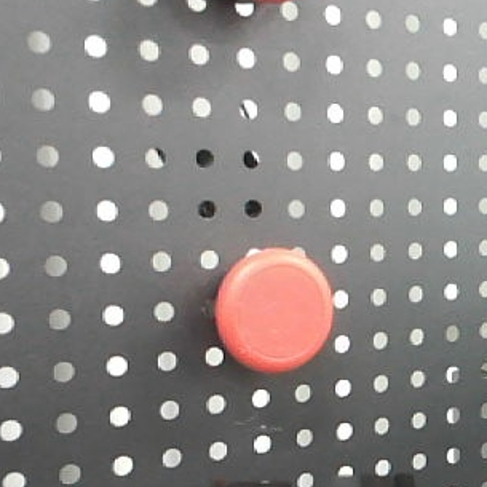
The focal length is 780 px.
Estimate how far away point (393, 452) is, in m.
0.299
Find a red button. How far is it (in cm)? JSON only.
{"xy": [275, 308], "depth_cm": 24.9}
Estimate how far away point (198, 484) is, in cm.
26.5
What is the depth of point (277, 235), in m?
0.267
